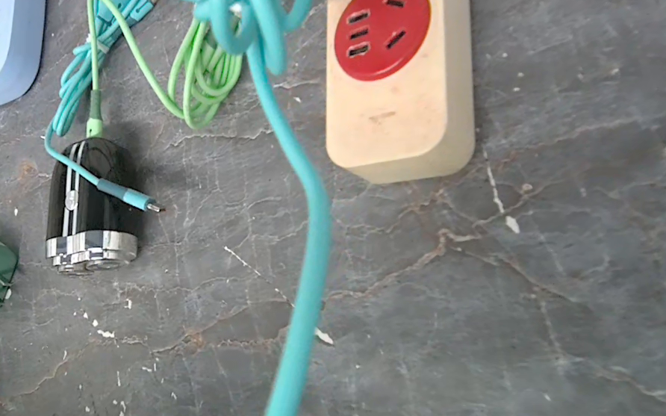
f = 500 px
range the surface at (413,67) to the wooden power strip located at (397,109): 15 millimeters
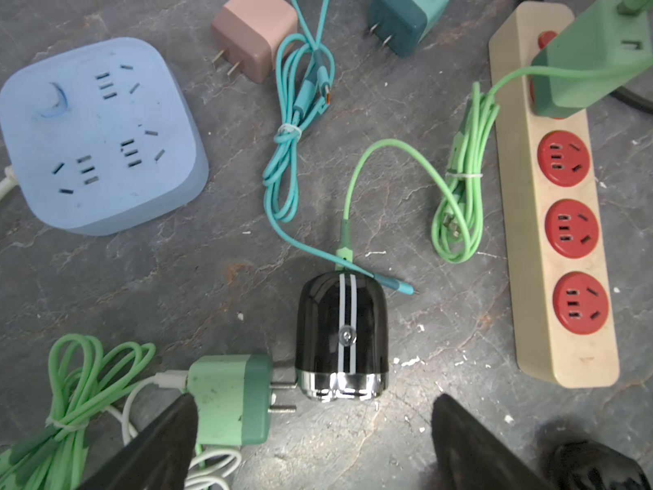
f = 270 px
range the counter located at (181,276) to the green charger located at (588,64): 267 millimeters
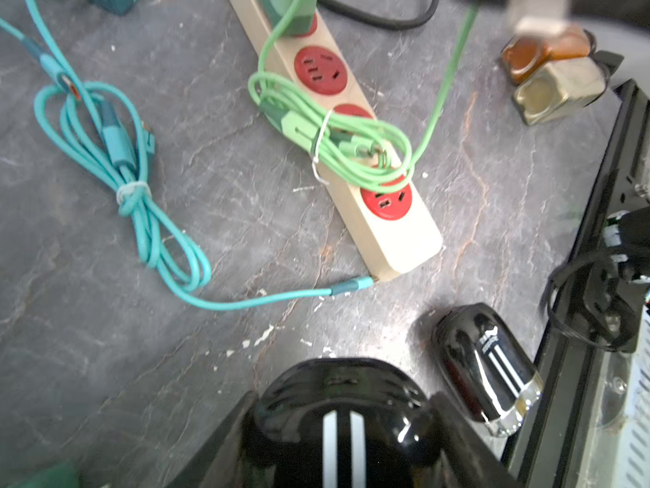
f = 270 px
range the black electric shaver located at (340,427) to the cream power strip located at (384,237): 117 millimeters
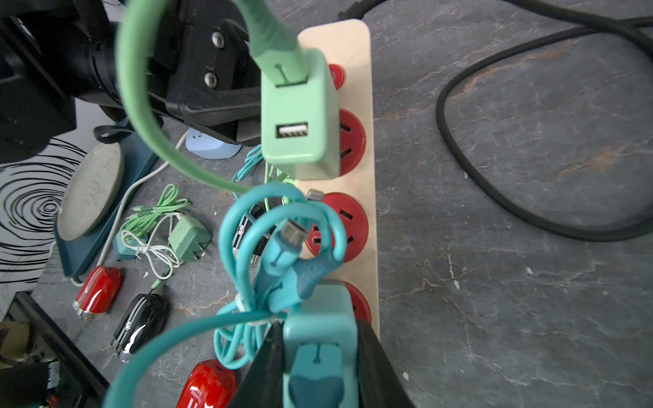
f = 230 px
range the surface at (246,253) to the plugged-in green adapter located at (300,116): 51 millimeters
